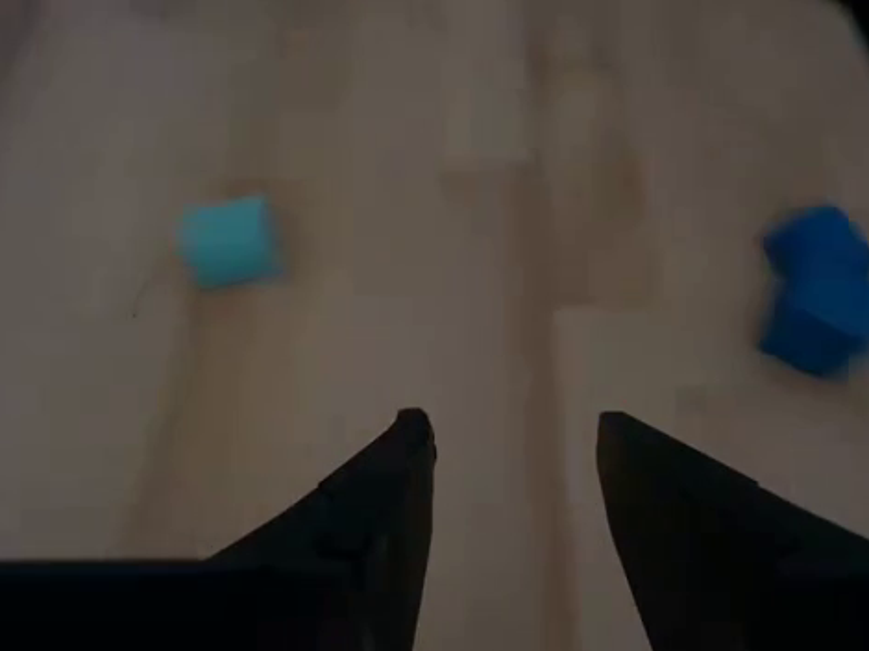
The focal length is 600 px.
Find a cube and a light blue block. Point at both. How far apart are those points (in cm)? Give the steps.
Cube: at (827, 322), depth ~ 20.6 cm
Light blue block: at (228, 230), depth ~ 22.2 cm
Difference in the image plane ~ 21.6 cm
Depth difference = 22.2 - 20.6 = 1.6 cm
Total distance = sqrt(difference in the image plane**2 + depth difference**2) = sqrt(21.6**2 + 1.6**2) = 21.7 cm
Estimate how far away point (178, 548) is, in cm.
18.2
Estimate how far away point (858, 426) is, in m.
0.22
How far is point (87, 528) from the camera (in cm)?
18.3
